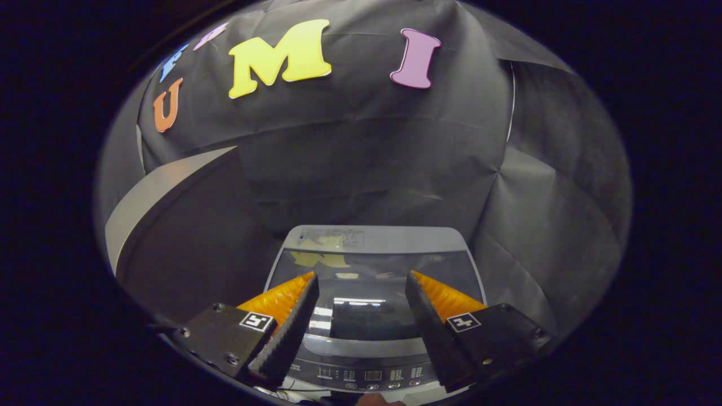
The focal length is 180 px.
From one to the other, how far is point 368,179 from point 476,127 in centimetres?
49.1

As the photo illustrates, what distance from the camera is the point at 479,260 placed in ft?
2.09

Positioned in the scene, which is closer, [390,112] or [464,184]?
[390,112]

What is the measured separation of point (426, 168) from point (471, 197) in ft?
0.75

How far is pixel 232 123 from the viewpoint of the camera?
46.0 cm

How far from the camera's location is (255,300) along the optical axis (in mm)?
86

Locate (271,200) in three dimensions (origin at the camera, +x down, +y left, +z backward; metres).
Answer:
(-0.029, 0.444, -0.773)

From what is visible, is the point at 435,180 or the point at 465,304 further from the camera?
the point at 435,180

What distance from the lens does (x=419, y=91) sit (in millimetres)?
473

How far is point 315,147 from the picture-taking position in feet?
1.99

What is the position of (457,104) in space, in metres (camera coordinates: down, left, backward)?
(-0.406, -0.318, -0.472)

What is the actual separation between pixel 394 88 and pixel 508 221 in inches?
25.66

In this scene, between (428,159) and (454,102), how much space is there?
11.13 inches

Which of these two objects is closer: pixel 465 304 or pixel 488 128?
pixel 465 304

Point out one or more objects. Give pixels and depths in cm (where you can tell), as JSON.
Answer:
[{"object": "washing machine", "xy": [372, 270]}, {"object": "control panel", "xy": [366, 375]}, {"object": "black cloth wall", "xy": [361, 158], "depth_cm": 66.1}]

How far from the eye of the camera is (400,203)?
81.4 centimetres

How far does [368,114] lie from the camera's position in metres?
0.53

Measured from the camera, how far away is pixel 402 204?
0.81 metres
